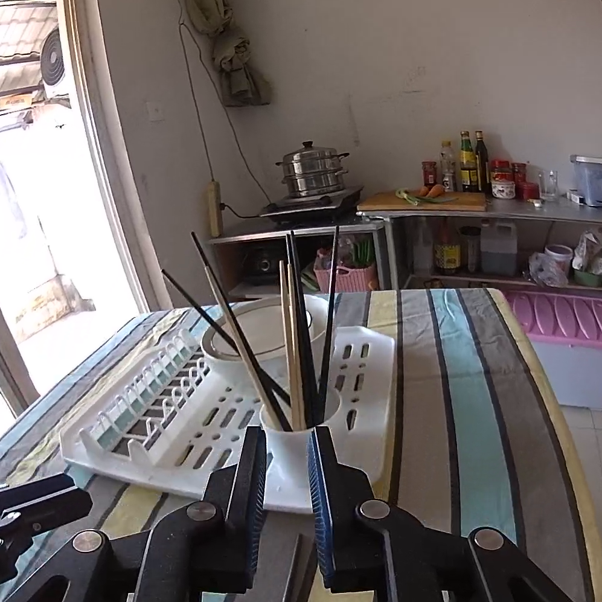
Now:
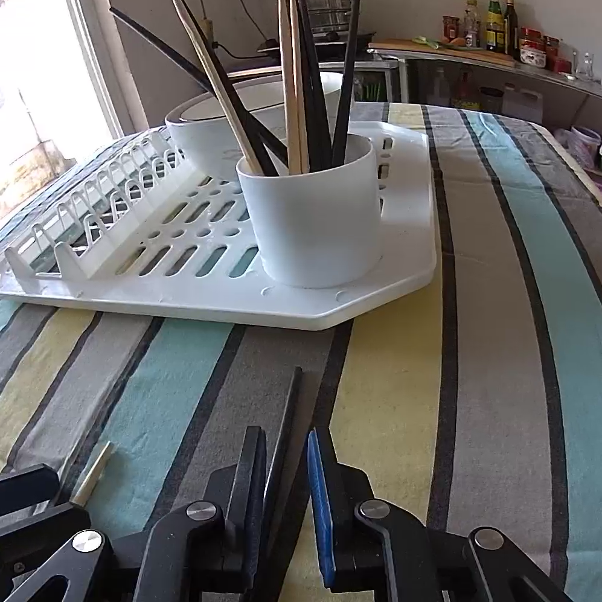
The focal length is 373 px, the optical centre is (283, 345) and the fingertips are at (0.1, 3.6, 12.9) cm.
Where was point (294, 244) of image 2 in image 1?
[297, 460]
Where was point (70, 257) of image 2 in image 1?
[141, 452]
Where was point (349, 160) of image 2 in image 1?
[328, 416]
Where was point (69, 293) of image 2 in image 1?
[141, 476]
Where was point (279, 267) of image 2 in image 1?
[287, 472]
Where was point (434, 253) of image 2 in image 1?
[383, 461]
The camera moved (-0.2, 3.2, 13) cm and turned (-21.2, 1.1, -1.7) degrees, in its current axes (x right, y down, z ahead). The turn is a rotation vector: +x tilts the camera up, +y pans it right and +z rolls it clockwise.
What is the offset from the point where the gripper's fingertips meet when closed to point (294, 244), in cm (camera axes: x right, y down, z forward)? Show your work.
In image 1: (297, 460)
Lens distortion: too large to triangulate
Depth: about 16.6 cm
Right of the camera = (x - centre x) * depth / focal length = (294 - 283) * 16.6 / 373 = 0.5 cm
Down from the camera = (y - centre y) * depth / focal length = (244 - 345) * 16.6 / 373 = -4.5 cm
Offset = (right, down, depth) - fingertips = (0.5, -4.5, 16.6) - (0.1, 3.6, 12.9) = (0.4, -8.1, 3.7) cm
Between the fingers? no
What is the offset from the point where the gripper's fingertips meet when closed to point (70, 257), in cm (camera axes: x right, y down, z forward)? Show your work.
In image 1: (141, 452)
Lens distortion: too large to triangulate
Depth: about 22.2 cm
Right of the camera: about -14.7 cm
Down from the camera: about -6.1 cm
Offset = (right, down, depth) - fingertips = (-14.7, -6.1, 22.2) - (0.1, 3.6, 12.9) = (-14.8, -9.7, 9.3) cm
Between the fingers? no
